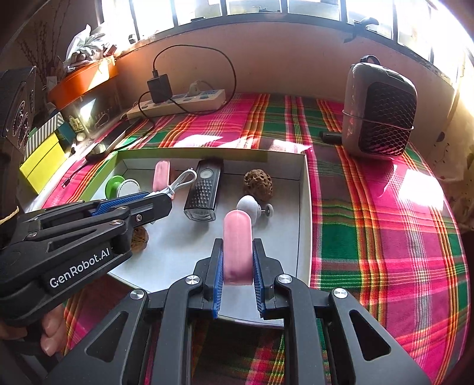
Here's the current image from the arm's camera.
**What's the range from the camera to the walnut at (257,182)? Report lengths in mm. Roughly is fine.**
155 mm

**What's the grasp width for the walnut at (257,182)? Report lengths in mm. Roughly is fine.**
25 mm

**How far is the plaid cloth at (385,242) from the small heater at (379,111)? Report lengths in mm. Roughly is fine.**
149 mm

